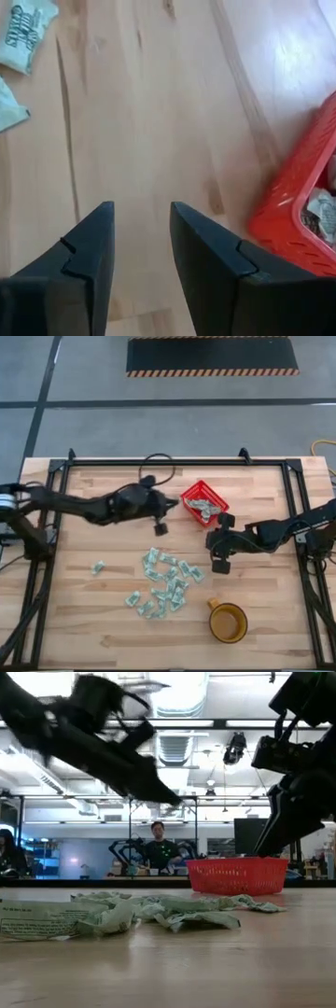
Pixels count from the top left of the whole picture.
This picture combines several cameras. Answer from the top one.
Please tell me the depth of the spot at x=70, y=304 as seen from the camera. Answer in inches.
roughly 1.7 in
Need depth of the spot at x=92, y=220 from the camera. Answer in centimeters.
roughly 8.6 cm
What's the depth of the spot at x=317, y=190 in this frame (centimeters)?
roughly 18.9 cm
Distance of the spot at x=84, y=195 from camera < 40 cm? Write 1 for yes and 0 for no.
1
